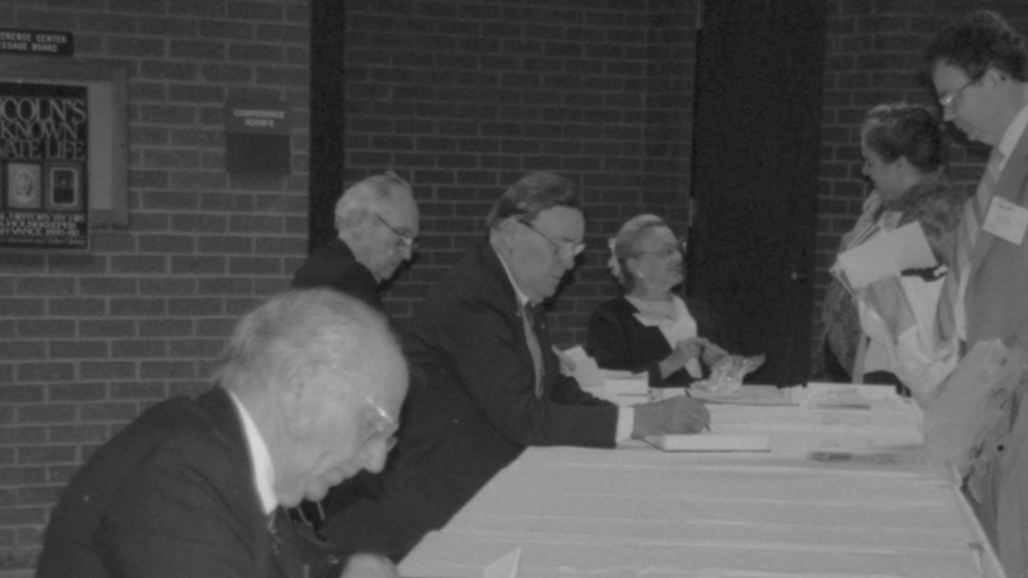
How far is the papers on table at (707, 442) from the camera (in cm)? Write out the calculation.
Endpoints: (647, 442), (769, 442)
True size ≈ 27.1 cm
Apparent size = 769 - 647 = 122 px
Focal length ≈ 1810 px
Depth = focal length · true size / apparent size = 1810 · 27.1 / 122 = 402.1 cm
